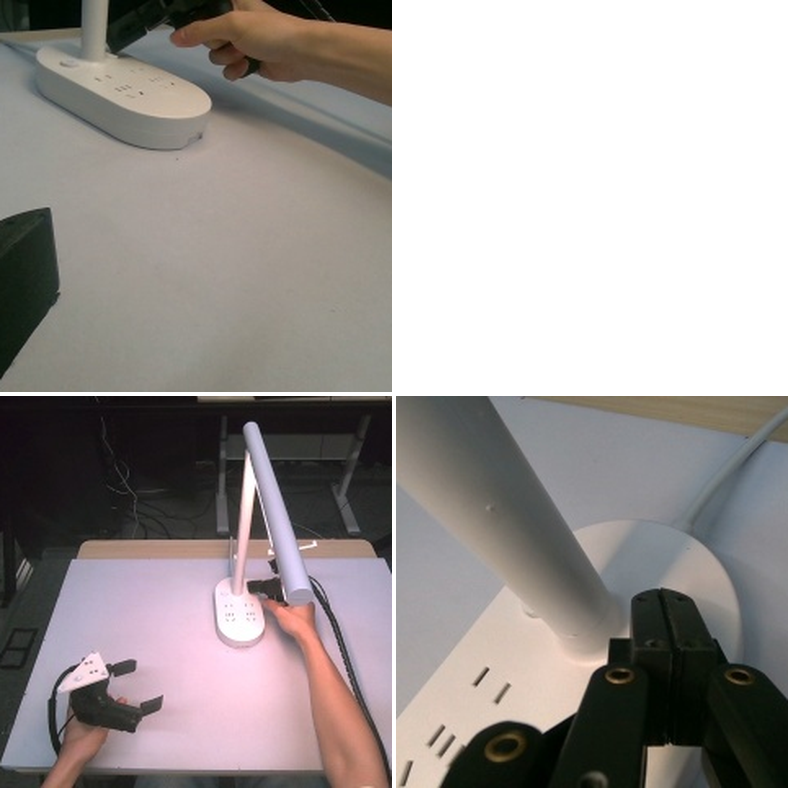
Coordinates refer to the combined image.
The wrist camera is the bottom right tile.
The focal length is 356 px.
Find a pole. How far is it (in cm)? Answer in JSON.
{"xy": [481, 501], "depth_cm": 6.5}
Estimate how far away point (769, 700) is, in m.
0.061
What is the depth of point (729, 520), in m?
0.172
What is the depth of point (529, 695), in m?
0.120
